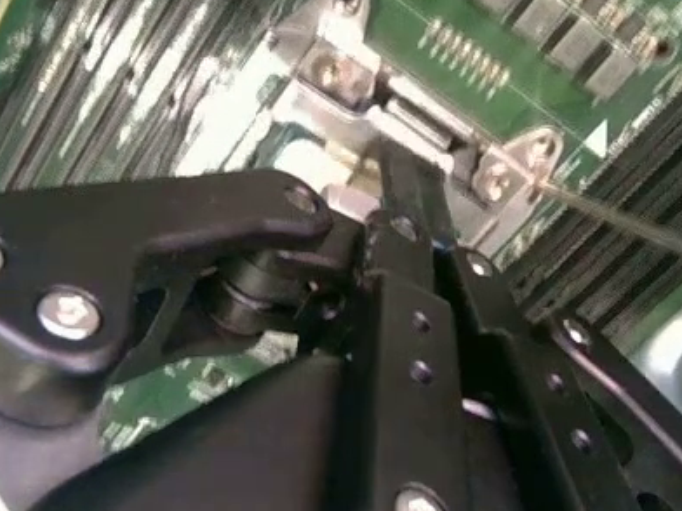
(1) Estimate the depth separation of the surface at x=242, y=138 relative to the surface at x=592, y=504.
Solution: About 3.2 inches.
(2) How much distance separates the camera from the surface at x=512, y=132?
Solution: About 6.2 inches.
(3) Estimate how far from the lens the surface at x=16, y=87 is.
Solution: About 5.9 inches.
